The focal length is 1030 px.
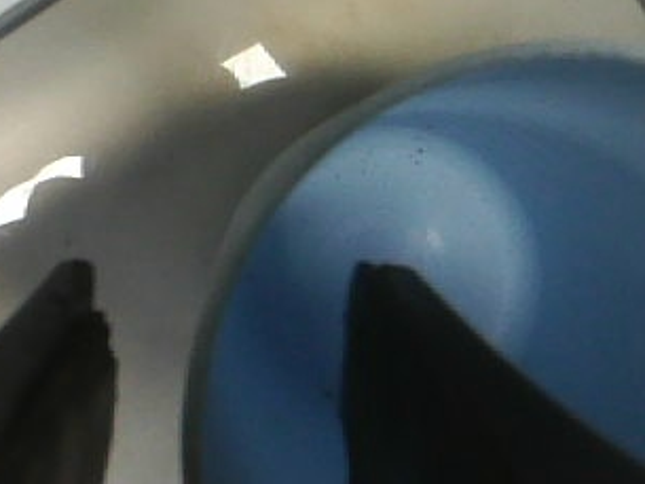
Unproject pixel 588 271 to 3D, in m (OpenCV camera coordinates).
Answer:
(0.042, 0.004, 0.172)

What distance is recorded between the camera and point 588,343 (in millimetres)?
173

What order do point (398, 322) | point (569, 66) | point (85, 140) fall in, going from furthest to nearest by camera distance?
point (85, 140)
point (569, 66)
point (398, 322)

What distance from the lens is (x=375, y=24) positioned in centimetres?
17.8

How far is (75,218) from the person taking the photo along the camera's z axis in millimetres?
173

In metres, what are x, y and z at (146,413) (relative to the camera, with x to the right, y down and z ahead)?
(-0.030, 0.029, 0.180)

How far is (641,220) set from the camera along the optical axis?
0.158 metres

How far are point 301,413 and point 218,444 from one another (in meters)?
0.030

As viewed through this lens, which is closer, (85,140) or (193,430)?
(193,430)

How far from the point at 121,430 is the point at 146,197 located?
0.039 meters

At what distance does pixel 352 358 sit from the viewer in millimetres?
138

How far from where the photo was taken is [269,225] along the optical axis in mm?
177

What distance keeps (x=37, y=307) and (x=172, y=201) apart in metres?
0.065

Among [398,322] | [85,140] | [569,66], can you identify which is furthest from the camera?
[85,140]

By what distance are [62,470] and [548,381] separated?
9.9 centimetres

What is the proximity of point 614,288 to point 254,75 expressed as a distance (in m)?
0.067

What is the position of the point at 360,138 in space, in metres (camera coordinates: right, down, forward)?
(0.007, -0.018, 0.178)

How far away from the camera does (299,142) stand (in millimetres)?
176

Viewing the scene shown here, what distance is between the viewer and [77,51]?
0.556 ft

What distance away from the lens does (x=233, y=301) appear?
6.86 inches

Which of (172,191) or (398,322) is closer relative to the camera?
(398,322)

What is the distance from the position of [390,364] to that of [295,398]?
6.0 centimetres

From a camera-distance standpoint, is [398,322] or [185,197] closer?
[398,322]
